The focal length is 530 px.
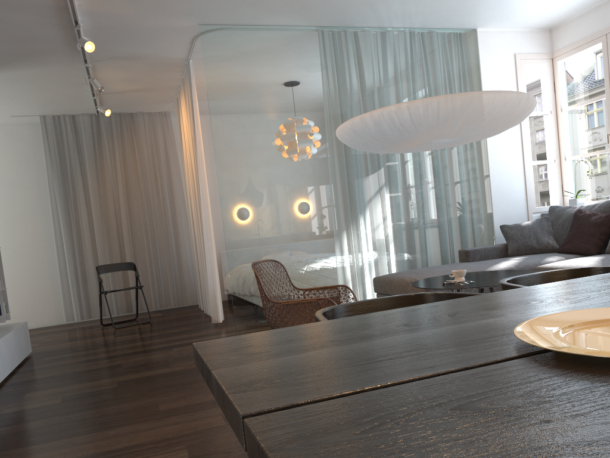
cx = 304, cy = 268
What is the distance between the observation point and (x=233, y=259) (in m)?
4.74

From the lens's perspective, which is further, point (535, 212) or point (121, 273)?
point (121, 273)

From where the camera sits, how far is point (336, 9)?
15.1 ft

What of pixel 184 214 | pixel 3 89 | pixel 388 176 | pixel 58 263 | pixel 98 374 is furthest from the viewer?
pixel 184 214

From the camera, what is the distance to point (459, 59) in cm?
541

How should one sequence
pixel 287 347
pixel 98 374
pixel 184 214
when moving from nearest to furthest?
1. pixel 287 347
2. pixel 98 374
3. pixel 184 214

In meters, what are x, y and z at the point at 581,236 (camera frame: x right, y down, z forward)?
(2.43, -0.28, 4.62)

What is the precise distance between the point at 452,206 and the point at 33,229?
552 centimetres

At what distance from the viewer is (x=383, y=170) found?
5.18 m

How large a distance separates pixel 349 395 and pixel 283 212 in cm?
425

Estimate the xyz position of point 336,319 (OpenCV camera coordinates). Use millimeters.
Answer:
(73, 120, 1234)

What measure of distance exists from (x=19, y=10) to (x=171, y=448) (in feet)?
11.6

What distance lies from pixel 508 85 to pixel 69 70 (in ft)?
15.0

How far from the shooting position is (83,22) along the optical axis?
14.1 feet

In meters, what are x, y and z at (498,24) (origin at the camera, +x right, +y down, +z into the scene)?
(1.98, -2.51, 5.40)

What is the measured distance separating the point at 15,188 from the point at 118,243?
154cm

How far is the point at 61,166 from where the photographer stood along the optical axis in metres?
6.94

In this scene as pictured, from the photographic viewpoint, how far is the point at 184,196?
748 cm

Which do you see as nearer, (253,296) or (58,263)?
(253,296)

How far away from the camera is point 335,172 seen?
5017 mm

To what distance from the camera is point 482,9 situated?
4975 millimetres

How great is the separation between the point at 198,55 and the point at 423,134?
2854 mm
